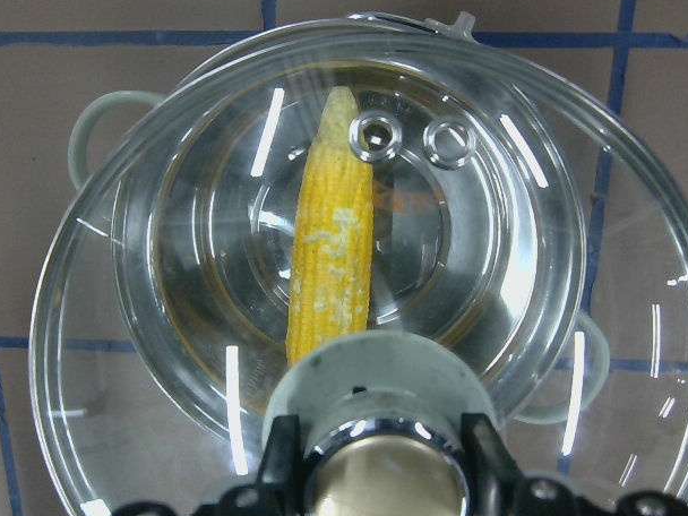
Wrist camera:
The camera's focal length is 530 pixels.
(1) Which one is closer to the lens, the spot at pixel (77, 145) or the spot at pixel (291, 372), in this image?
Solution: The spot at pixel (291, 372)
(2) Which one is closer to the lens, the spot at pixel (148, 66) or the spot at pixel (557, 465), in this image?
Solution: The spot at pixel (148, 66)
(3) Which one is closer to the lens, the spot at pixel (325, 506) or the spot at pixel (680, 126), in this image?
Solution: The spot at pixel (325, 506)
